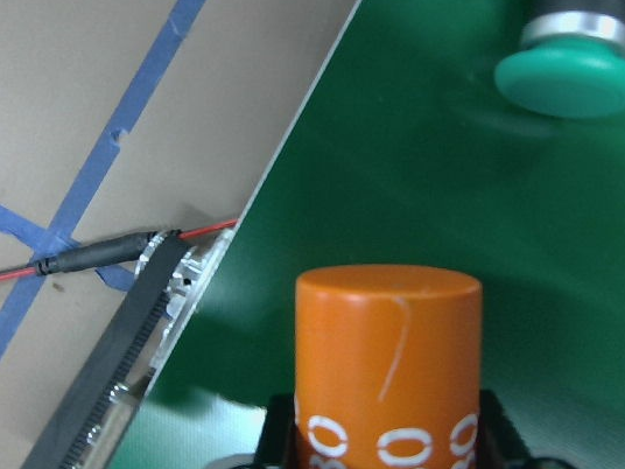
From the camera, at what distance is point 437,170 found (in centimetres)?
16.0

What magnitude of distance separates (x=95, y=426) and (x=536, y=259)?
149mm

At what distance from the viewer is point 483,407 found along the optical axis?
0.464 feet

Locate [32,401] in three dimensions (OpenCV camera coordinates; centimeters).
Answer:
(-11.9, 7.1, 23.6)

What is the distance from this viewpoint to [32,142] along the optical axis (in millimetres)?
232

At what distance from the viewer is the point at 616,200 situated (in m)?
0.161

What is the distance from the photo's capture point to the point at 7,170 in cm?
23.3

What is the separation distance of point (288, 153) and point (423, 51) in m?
0.050

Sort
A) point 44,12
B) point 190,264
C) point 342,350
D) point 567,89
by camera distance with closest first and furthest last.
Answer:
1. point 342,350
2. point 567,89
3. point 190,264
4. point 44,12

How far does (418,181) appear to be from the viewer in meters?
0.160

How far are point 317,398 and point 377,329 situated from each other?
0.023 m

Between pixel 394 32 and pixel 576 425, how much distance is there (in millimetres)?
130

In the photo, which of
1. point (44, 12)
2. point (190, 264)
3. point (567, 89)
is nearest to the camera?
point (567, 89)

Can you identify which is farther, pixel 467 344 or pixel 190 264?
pixel 190 264

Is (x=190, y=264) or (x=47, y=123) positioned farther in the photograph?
(x=47, y=123)

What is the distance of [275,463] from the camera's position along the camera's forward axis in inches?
4.74

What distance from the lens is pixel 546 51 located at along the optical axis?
0.145 meters

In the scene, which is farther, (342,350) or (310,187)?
(310,187)

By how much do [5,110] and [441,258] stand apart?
0.627ft

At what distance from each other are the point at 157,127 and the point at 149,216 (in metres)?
0.038

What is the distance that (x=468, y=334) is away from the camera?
12.2 cm

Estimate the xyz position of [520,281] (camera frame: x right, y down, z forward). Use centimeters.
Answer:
(6.3, 1.4, 16.1)

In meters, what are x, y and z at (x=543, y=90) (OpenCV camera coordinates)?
(0.066, -0.041, 0.152)
